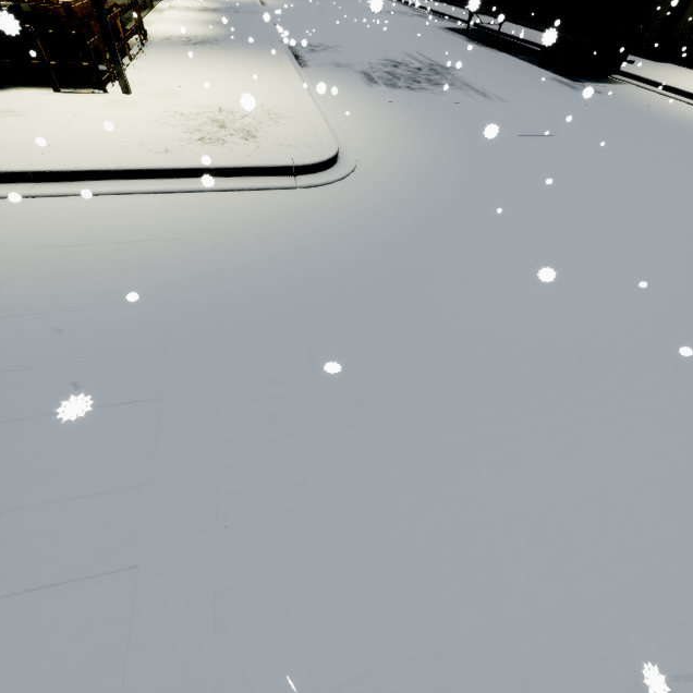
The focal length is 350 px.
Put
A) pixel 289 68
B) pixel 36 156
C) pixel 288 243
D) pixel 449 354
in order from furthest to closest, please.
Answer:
pixel 289 68 → pixel 36 156 → pixel 288 243 → pixel 449 354

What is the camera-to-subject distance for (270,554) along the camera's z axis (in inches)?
99.6

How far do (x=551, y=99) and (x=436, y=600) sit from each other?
52.8 ft

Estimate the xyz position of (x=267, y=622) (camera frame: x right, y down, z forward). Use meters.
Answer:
(-0.51, 1.80, 2.27)

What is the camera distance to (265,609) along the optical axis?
7.60 ft

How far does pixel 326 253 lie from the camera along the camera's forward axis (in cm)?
510

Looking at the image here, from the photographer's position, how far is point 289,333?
3996 millimetres

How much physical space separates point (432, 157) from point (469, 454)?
23.6ft

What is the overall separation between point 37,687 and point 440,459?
9.85 ft

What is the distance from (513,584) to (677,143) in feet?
44.3

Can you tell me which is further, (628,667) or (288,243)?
(288,243)

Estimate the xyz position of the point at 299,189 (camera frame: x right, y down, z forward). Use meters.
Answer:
(-0.88, -2.91, 6.45)

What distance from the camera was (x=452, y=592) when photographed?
245 centimetres

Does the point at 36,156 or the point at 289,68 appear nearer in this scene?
the point at 36,156

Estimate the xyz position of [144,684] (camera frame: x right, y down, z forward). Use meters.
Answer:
(-1.19, 1.99, 2.05)

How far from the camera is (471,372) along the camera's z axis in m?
3.80

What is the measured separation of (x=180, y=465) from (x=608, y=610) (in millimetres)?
3360

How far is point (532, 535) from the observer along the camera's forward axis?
2730 mm

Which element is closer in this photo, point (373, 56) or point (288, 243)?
point (288, 243)

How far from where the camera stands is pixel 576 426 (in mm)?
3425

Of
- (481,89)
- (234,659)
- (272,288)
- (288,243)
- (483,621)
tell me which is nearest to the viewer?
(234,659)

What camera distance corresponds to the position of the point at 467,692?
2.12 m

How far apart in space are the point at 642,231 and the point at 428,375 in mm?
5645
